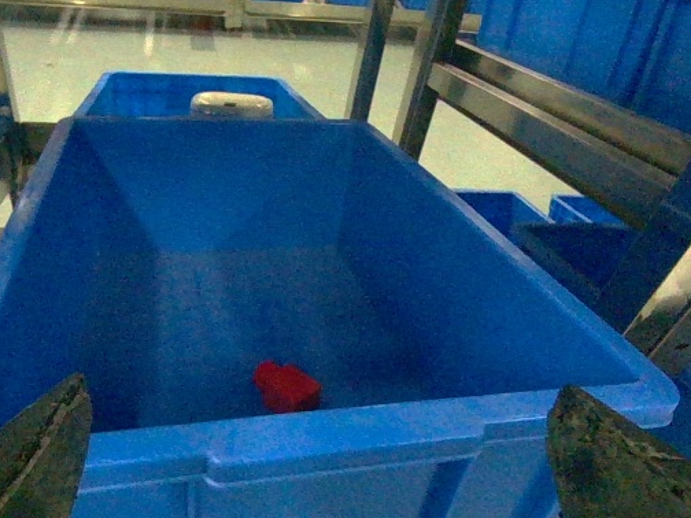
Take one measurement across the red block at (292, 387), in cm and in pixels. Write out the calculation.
Physical span ≈ 5.9 cm
Edge pixels: (255, 387), (321, 387)
Apparent span = 321 − 255 = 66 px
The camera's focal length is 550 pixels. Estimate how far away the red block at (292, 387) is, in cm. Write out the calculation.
Distance from the camera = focal length × physical span ÷ apparent span = 550 × 5.9 ÷ 66 = 49.2 cm
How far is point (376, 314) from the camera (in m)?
0.605
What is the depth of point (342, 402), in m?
0.487
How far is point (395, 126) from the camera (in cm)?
108.9
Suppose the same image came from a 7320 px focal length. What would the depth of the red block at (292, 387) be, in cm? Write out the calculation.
Distance from the camera = focal length × physical span ÷ apparent span = 7320 × 5.9 ÷ 66 = 654.4 cm
